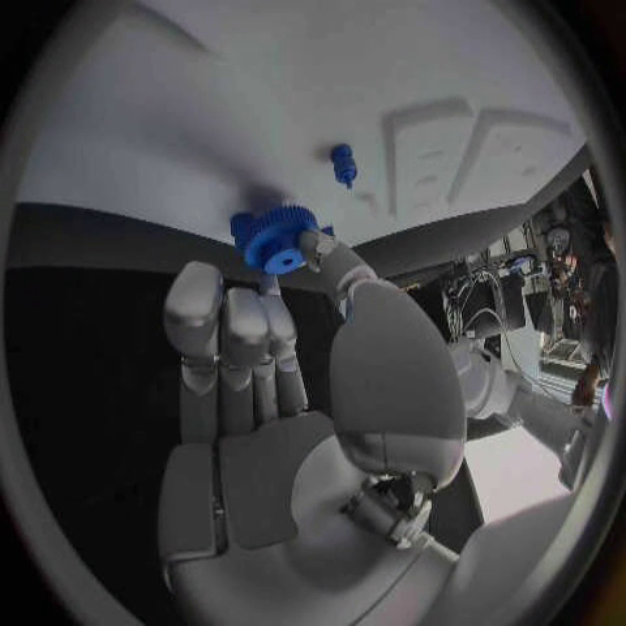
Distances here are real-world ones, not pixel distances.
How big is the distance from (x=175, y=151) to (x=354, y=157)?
10.6cm

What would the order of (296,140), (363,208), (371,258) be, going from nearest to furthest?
1. (296,140)
2. (363,208)
3. (371,258)

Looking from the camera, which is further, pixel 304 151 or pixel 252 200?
pixel 252 200

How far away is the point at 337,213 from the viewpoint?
6.27 inches

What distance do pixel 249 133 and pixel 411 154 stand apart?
0.320 feet

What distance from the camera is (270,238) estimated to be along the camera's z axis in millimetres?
119

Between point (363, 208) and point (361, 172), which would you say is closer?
point (361, 172)

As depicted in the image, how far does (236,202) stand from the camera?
0.118 meters

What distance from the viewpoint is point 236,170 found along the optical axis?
90 mm

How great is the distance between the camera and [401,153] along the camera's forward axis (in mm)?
84

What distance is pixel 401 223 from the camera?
0.192 metres

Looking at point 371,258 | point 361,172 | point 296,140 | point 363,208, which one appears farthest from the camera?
point 371,258

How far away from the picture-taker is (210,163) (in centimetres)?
7.9

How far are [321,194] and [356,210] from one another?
0.047 meters

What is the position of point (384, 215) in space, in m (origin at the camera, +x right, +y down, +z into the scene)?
(0.084, -0.085, 0.173)

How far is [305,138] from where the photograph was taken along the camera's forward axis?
80 millimetres

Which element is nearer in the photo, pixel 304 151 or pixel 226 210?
pixel 304 151

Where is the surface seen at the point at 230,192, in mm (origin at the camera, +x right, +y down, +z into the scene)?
(-54, -67, 106)

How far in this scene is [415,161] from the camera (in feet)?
0.293

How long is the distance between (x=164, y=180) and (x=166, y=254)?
12.0 cm

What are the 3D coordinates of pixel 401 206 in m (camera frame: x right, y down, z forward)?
(0.091, -0.083, 0.146)

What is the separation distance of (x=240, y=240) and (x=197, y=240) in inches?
2.69

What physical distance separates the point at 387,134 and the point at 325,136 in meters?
0.037
